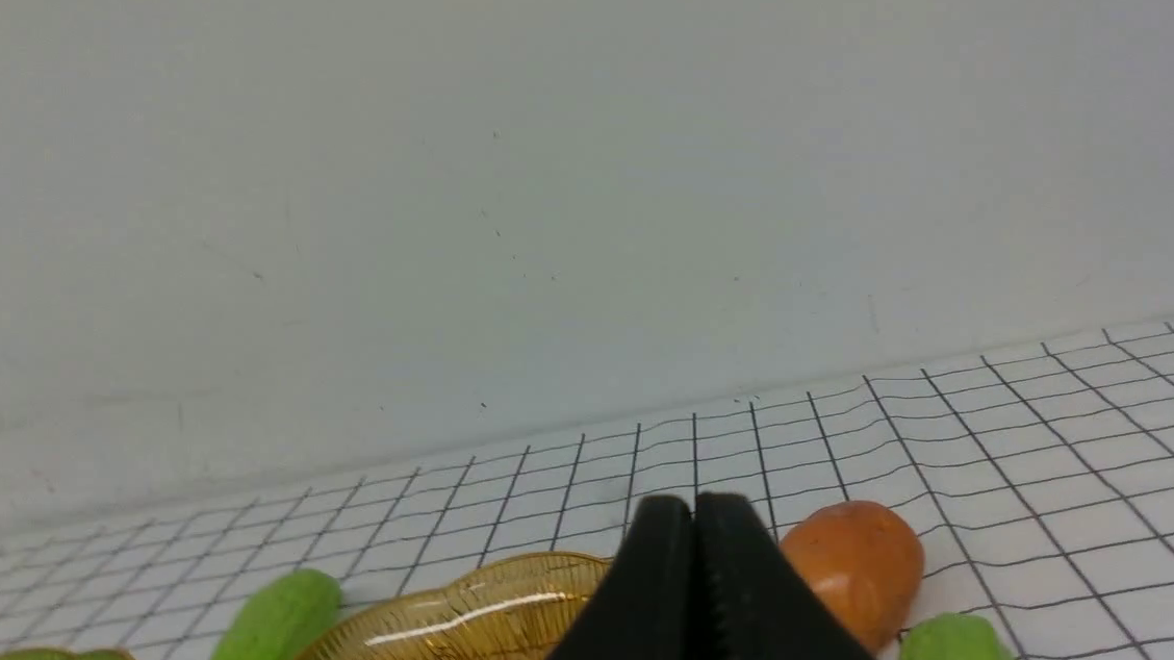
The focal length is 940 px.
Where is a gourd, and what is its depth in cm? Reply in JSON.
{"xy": [853, 551], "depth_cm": 43.4}
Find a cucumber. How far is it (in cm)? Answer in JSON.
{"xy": [950, 644], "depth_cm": 37.0}
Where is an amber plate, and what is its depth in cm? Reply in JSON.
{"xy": [474, 629], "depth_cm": 49.8}
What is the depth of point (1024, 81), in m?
0.728
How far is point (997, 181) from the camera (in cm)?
75.4
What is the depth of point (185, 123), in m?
0.737
